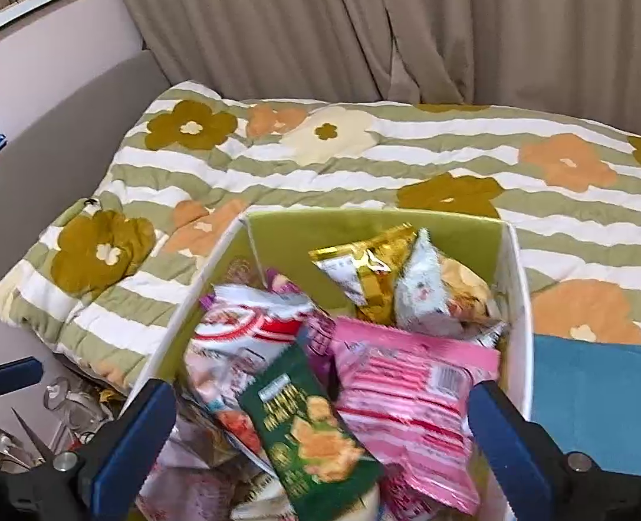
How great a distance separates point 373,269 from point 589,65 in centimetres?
122.4

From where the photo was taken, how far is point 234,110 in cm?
114.7

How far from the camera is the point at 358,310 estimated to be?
30.5 cm

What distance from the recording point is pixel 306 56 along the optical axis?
3.989ft

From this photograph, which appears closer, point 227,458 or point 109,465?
point 109,465

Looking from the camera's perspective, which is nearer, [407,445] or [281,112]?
[407,445]

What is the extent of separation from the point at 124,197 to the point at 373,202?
2.217 ft

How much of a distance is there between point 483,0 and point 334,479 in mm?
1247

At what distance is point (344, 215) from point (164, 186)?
0.75 meters

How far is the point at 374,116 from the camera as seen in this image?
3.326 feet

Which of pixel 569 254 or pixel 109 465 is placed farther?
pixel 569 254

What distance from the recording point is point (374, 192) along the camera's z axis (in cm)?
82.2

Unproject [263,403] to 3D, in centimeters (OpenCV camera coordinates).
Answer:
(-3.2, 8.0, 19.1)

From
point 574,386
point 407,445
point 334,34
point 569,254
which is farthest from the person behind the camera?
point 334,34

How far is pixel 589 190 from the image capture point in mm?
685

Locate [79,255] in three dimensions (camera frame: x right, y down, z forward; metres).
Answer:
(-0.575, -0.020, 0.730)

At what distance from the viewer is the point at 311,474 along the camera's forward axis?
15.2 cm

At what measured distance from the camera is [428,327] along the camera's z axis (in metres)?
0.23

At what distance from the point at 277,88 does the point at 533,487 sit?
1.50 m

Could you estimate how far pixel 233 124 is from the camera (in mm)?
1092

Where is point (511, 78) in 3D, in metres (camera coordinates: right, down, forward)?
(0.630, -0.614, 0.974)

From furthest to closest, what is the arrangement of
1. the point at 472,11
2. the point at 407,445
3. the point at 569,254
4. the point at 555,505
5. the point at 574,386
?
the point at 472,11 > the point at 569,254 > the point at 574,386 > the point at 407,445 > the point at 555,505

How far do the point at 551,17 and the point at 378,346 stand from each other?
1189 mm
